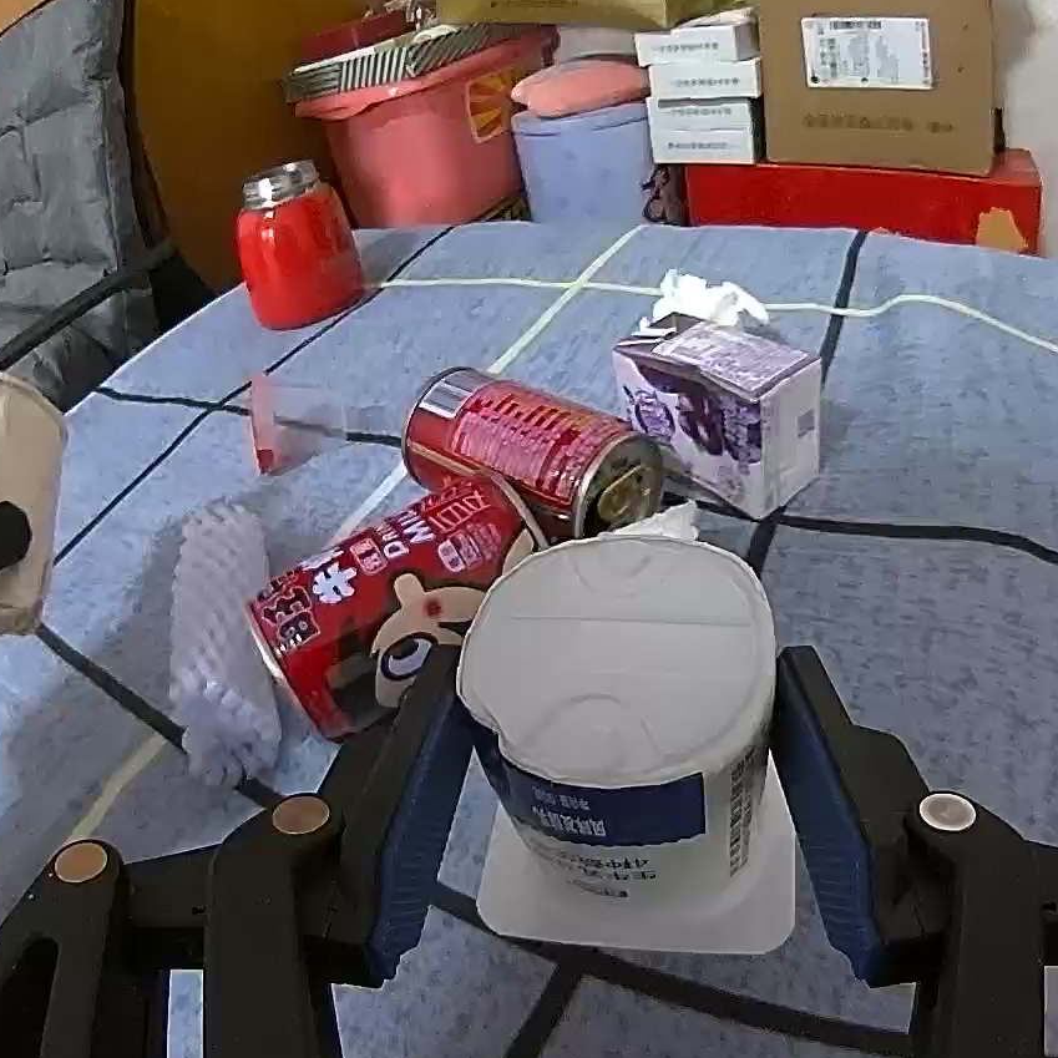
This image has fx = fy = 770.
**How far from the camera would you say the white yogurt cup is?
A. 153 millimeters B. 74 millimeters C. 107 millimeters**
C

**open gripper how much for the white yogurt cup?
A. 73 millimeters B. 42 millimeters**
B

